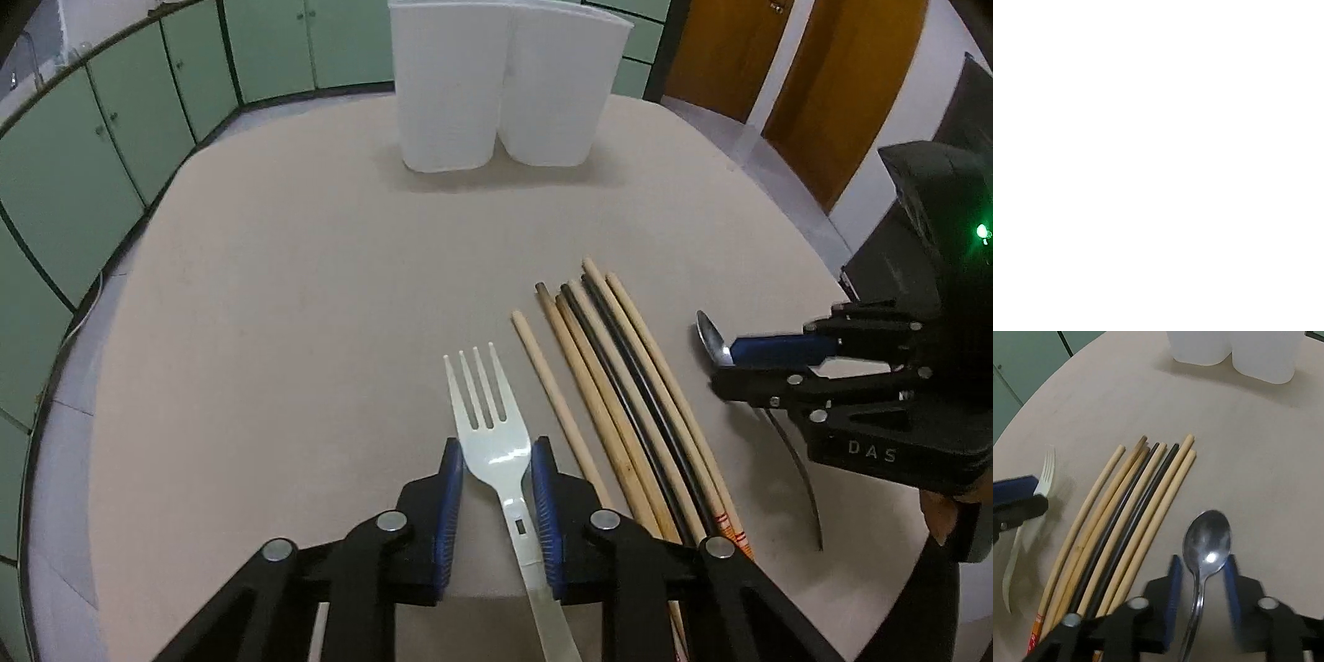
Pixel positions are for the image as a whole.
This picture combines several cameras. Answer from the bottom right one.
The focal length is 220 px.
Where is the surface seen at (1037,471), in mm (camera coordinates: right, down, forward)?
(-131, -27, 211)

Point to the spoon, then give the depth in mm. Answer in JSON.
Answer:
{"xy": [1207, 540], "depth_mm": 126}

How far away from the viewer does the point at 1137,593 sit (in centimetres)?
13.2

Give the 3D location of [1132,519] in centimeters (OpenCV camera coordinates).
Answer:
(-1.8, 1.5, 15.3)

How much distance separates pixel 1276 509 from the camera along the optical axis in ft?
0.426

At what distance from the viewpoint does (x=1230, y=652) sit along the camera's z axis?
100mm

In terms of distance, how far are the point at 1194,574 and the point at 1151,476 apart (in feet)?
0.261

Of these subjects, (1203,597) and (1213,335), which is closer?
(1203,597)

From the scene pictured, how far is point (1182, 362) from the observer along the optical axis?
0.227 metres

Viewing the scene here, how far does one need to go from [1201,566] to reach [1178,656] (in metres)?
0.058

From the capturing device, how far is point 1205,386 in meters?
0.199

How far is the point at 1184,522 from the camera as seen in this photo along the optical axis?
14.4 cm

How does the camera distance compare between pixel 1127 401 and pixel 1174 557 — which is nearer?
pixel 1174 557

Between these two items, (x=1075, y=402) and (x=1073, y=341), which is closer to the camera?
(x=1075, y=402)

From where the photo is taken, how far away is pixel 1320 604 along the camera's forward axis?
0.095m

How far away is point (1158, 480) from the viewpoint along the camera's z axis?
6.39 inches

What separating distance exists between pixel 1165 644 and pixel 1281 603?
47 millimetres

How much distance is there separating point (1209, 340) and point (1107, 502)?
0.616 feet
